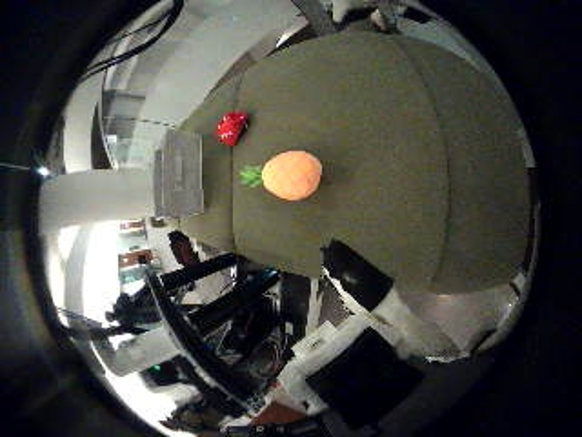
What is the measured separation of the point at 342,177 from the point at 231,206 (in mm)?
337

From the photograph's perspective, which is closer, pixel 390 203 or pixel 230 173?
pixel 390 203

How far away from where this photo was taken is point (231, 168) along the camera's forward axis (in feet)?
1.346

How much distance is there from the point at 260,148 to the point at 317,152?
157 millimetres

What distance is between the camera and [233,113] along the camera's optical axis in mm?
316

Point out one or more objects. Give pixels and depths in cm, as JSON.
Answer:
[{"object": "red strawberry-like toy", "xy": [231, 128], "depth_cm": 31.7}, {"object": "orange pineapple-shaped toy", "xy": [291, 175], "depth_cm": 20.2}, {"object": "table", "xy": [391, 137], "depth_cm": 19.5}, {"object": "grey square container", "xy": [177, 173], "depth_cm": 40.1}]

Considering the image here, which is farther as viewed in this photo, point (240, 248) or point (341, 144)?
point (240, 248)

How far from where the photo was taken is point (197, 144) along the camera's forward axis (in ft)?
1.526

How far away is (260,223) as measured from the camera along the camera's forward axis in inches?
14.43

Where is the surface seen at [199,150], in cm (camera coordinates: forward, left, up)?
(47.5, 36.2, 26.9)

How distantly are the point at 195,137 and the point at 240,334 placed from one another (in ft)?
2.861

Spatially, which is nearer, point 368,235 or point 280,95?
point 368,235

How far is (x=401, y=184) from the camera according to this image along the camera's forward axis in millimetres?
200

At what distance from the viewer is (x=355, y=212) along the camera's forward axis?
249 mm

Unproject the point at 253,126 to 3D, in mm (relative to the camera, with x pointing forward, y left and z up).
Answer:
(346, 95, 254)

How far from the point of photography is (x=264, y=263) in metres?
0.382

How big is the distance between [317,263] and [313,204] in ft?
0.434

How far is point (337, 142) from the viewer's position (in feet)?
0.814
